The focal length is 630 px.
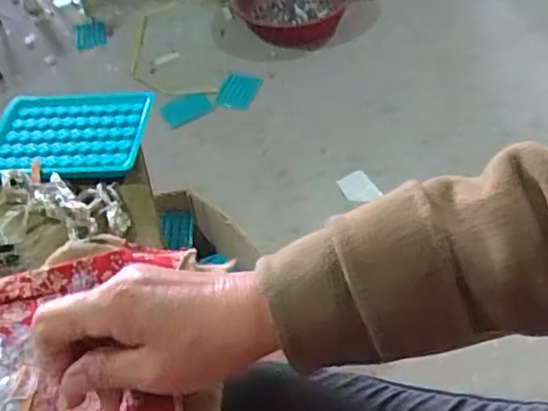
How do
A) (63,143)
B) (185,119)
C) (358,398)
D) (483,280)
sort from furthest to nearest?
1. (185,119)
2. (63,143)
3. (358,398)
4. (483,280)

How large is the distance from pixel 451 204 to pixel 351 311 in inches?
3.24

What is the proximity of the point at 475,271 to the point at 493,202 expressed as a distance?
38 millimetres

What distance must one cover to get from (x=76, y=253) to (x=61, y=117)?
165 mm

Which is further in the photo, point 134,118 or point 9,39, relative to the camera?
point 9,39

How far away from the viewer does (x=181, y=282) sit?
0.334 m

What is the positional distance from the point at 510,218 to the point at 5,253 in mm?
342

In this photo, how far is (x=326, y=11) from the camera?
1.745 m

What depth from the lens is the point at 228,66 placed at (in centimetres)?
171.0

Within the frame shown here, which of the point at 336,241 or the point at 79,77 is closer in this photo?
the point at 336,241

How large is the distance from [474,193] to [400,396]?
0.175 m

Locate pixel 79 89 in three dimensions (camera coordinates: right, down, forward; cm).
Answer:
(-53.4, -31.9, 175.1)

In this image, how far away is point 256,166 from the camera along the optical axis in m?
1.511

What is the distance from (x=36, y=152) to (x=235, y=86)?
47.19 inches

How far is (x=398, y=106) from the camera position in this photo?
160.0cm

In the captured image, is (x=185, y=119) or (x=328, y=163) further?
(x=185, y=119)

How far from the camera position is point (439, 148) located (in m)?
1.576

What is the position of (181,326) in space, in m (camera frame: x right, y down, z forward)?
(-0.046, 0.061, 0.317)

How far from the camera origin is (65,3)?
1988mm

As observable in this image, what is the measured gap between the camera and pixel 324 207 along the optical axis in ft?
4.495

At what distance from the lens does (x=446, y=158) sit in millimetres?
1592

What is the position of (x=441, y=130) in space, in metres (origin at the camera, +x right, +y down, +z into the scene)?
(0.432, -0.193, 1.601)

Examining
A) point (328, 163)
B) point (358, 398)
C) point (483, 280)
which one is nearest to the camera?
point (483, 280)
